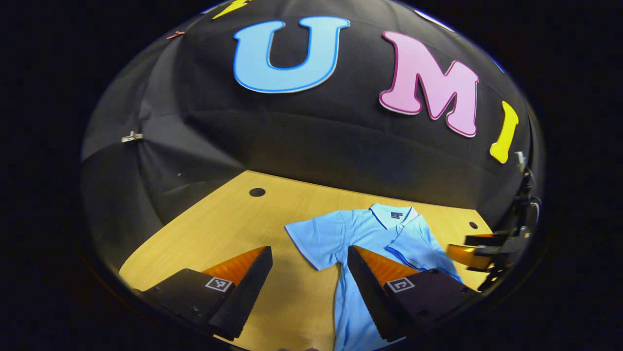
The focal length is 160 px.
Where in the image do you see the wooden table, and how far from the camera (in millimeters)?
(234, 228), 321 millimeters

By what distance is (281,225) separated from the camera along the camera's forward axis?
357 mm

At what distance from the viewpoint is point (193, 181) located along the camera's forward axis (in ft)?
1.66

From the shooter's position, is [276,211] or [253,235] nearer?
[253,235]

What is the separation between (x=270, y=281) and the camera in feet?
0.70

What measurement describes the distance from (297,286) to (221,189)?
42.0 centimetres

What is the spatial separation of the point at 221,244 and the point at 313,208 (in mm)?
268

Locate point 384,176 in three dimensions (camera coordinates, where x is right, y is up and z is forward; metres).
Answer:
(0.217, 0.010, 0.460)

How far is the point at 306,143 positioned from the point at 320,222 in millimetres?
248

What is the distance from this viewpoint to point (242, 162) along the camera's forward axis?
0.55 m

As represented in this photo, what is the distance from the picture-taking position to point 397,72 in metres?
0.25

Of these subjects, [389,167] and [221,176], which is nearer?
[389,167]

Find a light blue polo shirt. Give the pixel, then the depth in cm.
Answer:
[370,234], 35.4 cm

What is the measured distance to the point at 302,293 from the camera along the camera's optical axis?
0.647 ft

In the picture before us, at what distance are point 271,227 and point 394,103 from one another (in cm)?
45.2

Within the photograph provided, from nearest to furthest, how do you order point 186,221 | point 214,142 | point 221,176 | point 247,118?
point 186,221 < point 247,118 < point 214,142 < point 221,176

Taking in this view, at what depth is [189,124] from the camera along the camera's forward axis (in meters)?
0.42

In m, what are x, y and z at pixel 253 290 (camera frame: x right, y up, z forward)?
(-0.044, -0.092, 0.079)

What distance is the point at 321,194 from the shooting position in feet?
1.67
